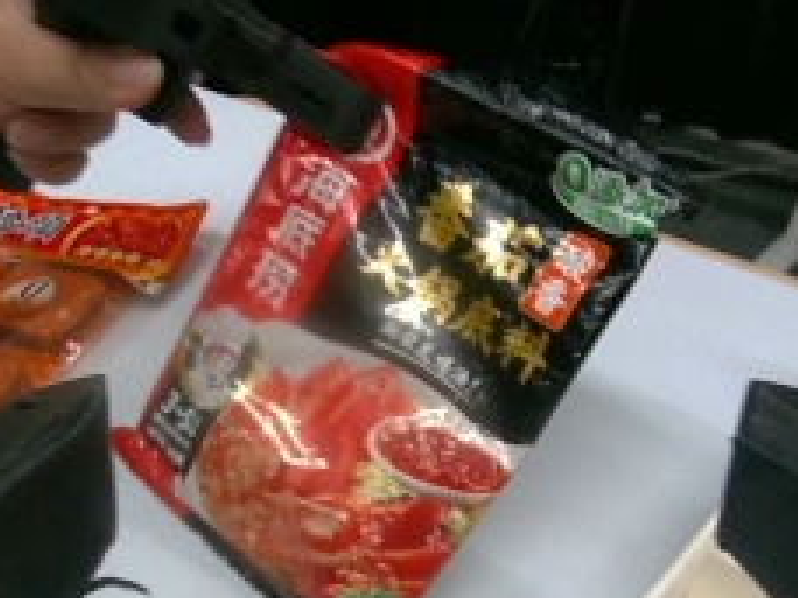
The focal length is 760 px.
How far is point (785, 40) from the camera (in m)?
1.885
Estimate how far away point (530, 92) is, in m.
0.255
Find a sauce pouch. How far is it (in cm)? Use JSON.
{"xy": [432, 260], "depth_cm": 26.8}
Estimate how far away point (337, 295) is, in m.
0.285
